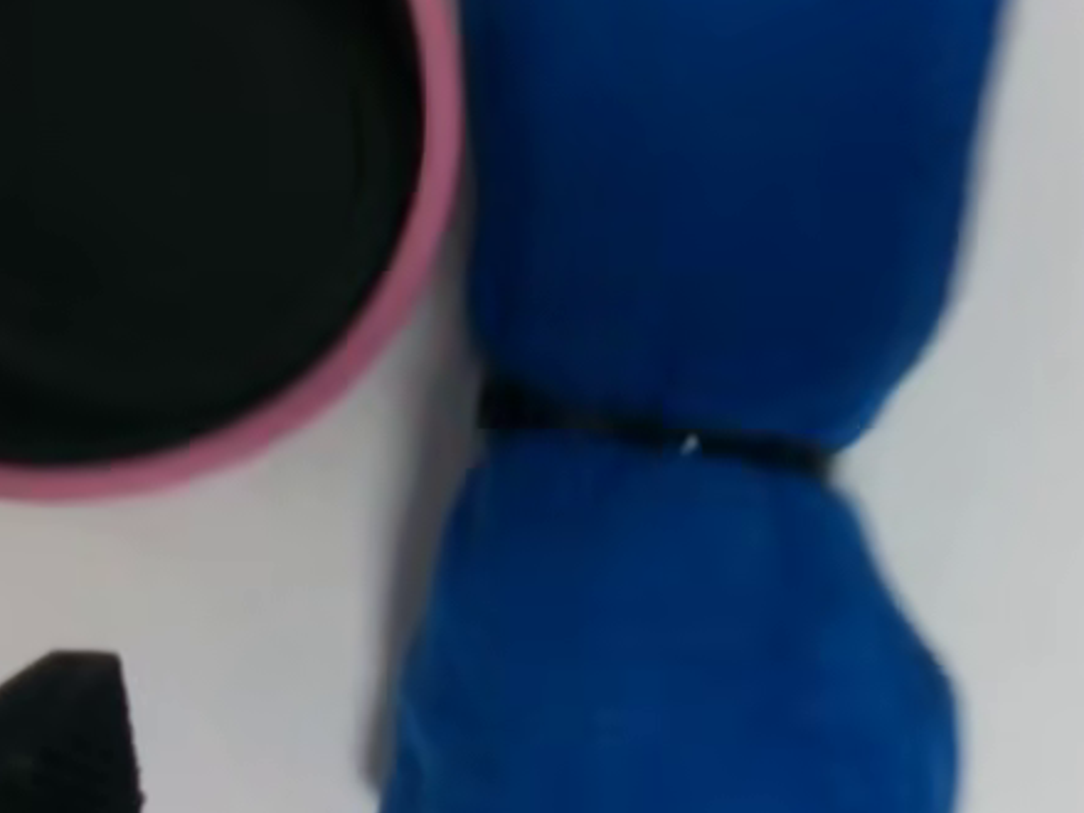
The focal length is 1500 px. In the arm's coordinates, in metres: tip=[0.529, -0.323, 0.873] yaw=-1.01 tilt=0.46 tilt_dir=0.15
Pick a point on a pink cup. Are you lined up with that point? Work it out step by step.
Pink cup: at (119, 146)
Going straight down, the gripper lands at: (565, 647)
Offset right in the picture ≈ -0.057 m
Offset up in the picture ≈ 0.064 m
Picture right, in the arm's axes = (cos(yaw), sin(yaw)) = (cos(-1.01), sin(-1.01)) = (0.532, -0.847)
Picture up, in the arm's axes = (-sin(yaw), cos(yaw)) = (0.847, 0.532)
Move = offset right × picture right + offset up × picture up = -0.057 × (0.532, -0.847) + 0.064 × (0.847, 0.532) = (0.024, 0.082) m
Target = tip + move = (0.529, -0.323) + (0.024, 0.082) = (0.553, -0.241) m
Distance to move = √(0.024² + 0.082²) = 0.085 m
Lined up (within 0.02 m)? 0.085 ≥ 0.02, so no
